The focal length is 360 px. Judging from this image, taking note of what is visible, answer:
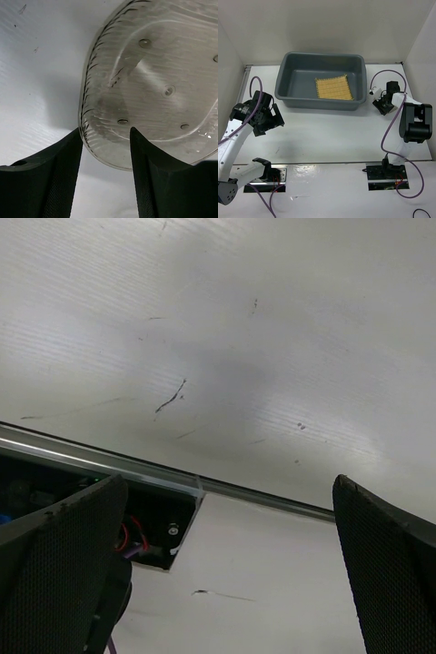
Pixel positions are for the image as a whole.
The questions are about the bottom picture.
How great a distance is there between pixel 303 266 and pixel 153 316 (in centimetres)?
12.2

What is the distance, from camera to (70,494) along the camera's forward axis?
1.058ft

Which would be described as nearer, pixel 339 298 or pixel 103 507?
pixel 103 507

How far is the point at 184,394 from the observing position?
0.314 meters

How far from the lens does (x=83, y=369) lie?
0.298 meters

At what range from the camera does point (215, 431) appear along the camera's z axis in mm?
334

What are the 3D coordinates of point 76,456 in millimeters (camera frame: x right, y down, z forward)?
(-128, 19, 332)

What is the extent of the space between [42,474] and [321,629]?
42.4 cm

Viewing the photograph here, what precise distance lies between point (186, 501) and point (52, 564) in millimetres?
274

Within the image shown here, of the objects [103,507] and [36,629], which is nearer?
[36,629]

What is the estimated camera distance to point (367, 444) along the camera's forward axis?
1.155ft

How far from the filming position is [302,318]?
28.7 centimetres

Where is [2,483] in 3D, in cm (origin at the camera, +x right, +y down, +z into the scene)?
(-19.7, 4.3, 33.8)

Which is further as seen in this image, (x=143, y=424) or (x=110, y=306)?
(x=143, y=424)

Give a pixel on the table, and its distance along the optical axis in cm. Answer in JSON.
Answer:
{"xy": [314, 354], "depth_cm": 30.3}

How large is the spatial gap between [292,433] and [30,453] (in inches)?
9.38

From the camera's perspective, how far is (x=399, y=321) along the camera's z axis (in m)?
0.293

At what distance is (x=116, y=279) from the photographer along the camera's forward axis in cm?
26.6
